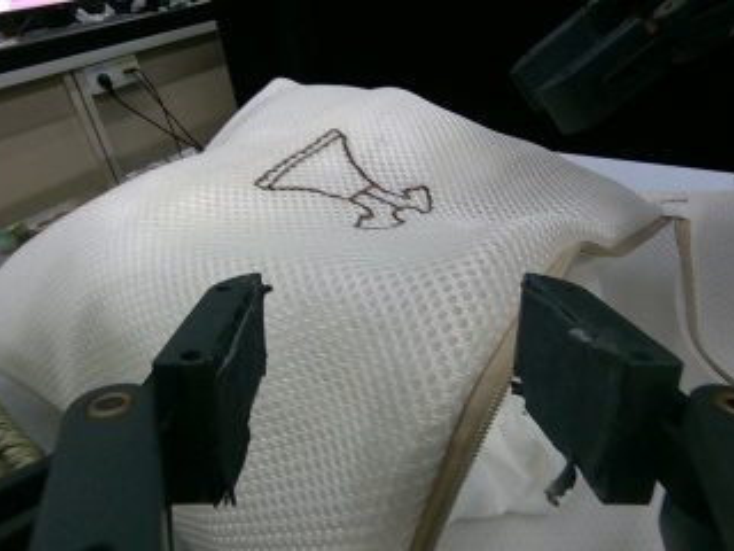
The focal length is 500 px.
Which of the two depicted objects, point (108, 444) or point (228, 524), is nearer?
point (108, 444)

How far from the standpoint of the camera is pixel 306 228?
0.657 feet

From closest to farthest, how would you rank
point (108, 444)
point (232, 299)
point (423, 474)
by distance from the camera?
1. point (108, 444)
2. point (232, 299)
3. point (423, 474)

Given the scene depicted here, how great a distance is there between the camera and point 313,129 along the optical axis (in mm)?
247

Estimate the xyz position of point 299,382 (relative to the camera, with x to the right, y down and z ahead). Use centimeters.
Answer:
(-2.1, 3.3, 15.4)

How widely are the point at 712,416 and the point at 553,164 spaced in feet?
0.622

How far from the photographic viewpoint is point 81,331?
19.2cm

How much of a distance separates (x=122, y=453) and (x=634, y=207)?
23.3 centimetres

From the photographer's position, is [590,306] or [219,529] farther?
[219,529]

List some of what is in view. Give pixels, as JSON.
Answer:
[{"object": "mesh", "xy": [324, 262]}]

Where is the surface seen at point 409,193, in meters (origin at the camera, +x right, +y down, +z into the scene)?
(0.018, -0.036, 0.218)

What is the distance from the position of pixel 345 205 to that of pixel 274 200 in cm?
3.1

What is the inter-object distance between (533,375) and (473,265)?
0.214 ft

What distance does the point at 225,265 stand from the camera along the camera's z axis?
0.186 metres

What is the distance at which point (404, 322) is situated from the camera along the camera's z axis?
0.490 ft

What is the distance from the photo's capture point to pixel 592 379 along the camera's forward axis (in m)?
0.076

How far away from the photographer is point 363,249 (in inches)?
7.21

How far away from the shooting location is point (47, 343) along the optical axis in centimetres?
20.3
